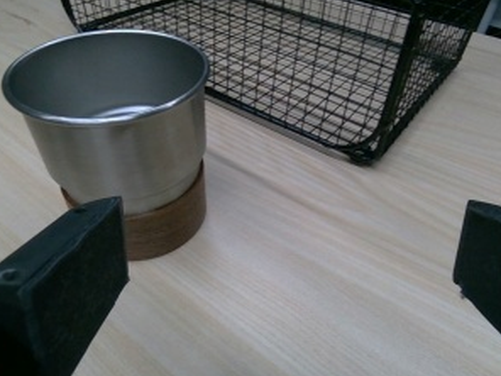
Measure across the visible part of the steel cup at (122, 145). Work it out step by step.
True size ≈ 6.6 cm
Endpoints: (36, 145), (205, 145)
Apparent size = 205 - 36 = 169 px
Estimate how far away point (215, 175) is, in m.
0.23
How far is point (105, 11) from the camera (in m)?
0.43
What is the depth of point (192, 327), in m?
0.16
